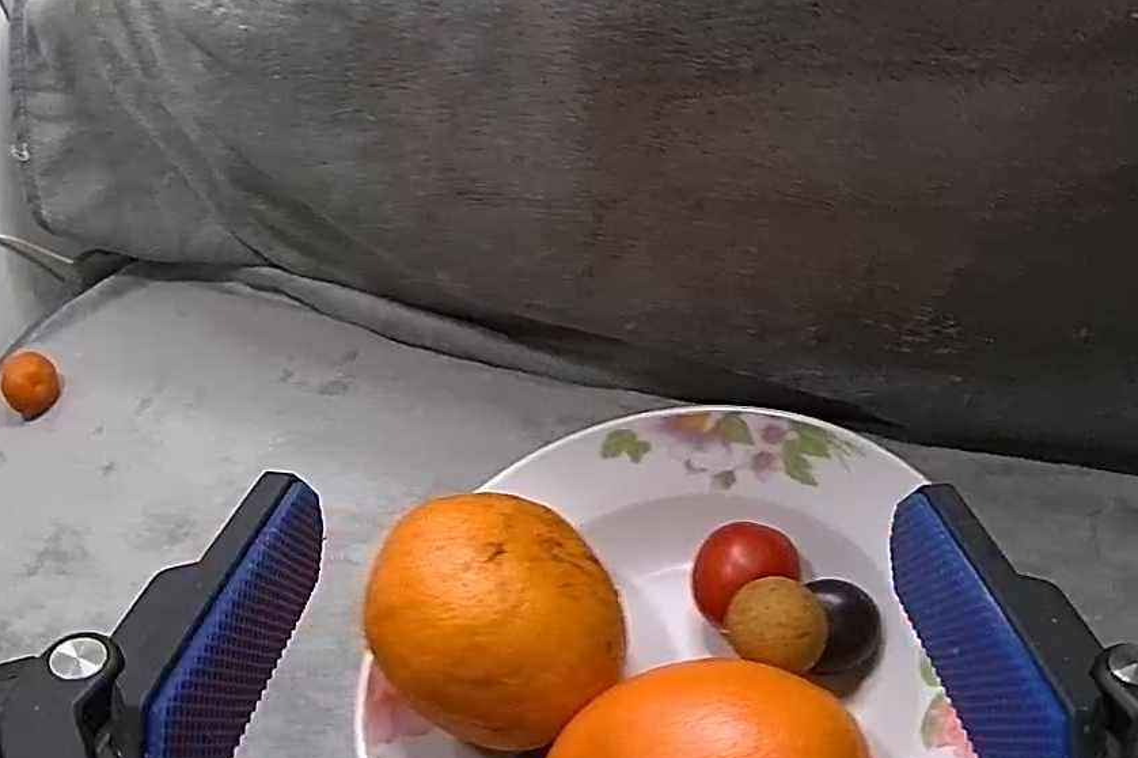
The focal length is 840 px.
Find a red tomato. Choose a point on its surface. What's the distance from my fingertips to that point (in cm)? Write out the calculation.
Where the fingertips would meet: pixel (606, 495), depth ≈ 12.9 cm
Red tomato: pixel (733, 557), depth ≈ 22.1 cm
Forward = object depth - fingertip depth = 22.1 - 12.9 = 9.2 cm
Right of the fingertips ≈ 3.6 cm
Down from the fingertips ≈ 4.5 cm
Straight-line distance = √(forward² + right² + down²) = √(9.2² + 3.6² + 4.5²) = 10.9 cm
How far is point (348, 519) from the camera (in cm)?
30.0
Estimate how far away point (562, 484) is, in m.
0.262
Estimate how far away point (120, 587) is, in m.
0.295
